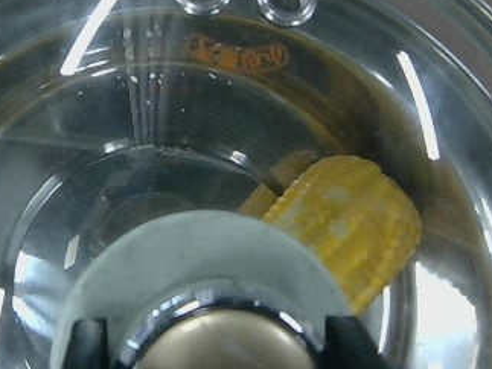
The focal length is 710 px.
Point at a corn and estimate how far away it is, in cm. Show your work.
Position in the image: (345, 208)
Endpoints: (302, 174), (399, 272)
Size in pixels = sqrt((399 - 302)^2 + (272 - 174)^2) = 138 px
Physical size ≈ 5.0 cm
Distance = focal length * physical size / size in pixels = 710 * 5.0 / 138 = 25.7 cm
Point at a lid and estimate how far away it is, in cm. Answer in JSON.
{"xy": [118, 61], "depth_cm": 25.0}
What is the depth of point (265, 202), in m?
0.290
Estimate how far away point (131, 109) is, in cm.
27.5
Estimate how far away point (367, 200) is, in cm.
25.5
